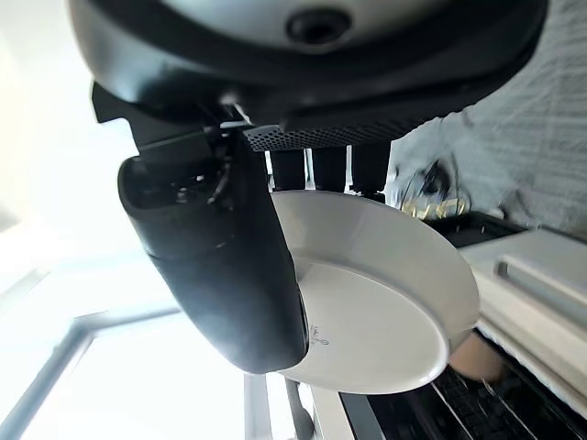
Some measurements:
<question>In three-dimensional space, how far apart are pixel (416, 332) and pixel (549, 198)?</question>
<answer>92.1 centimetres</answer>
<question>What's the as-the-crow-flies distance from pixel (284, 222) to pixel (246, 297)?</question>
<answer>5.6 centimetres</answer>
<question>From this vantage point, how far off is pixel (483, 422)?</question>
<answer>39.4 centimetres</answer>
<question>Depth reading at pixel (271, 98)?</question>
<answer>4.9 centimetres</answer>
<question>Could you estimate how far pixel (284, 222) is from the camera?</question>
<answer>11.7 centimetres</answer>
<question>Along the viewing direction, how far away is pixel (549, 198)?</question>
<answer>76.2 centimetres</answer>
